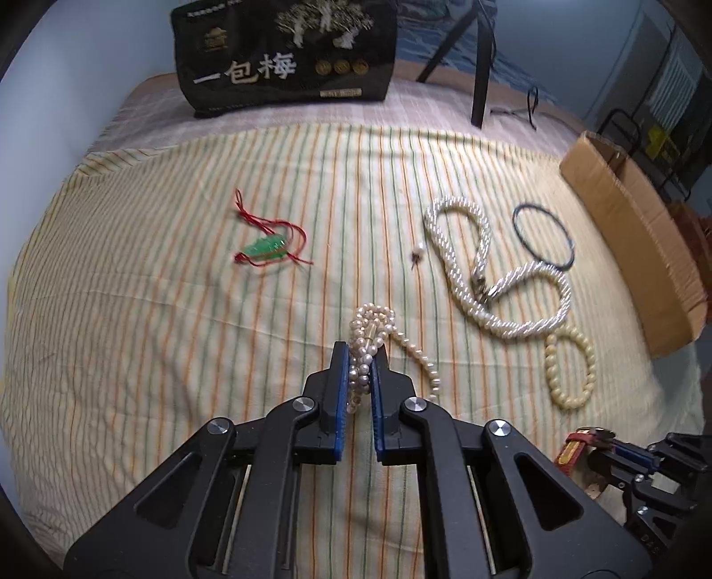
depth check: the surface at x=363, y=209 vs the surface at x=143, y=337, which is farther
The surface at x=363, y=209.
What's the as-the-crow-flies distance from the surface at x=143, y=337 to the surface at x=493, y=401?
21.0 cm.
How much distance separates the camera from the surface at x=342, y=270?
16.1 cm.
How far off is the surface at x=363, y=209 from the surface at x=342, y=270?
4.9 cm.
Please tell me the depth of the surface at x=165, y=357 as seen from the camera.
12.4 cm.
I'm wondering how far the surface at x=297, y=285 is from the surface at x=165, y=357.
9.0 cm.
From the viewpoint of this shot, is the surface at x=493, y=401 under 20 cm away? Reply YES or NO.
YES.
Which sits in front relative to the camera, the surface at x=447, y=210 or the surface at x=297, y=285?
The surface at x=297, y=285.
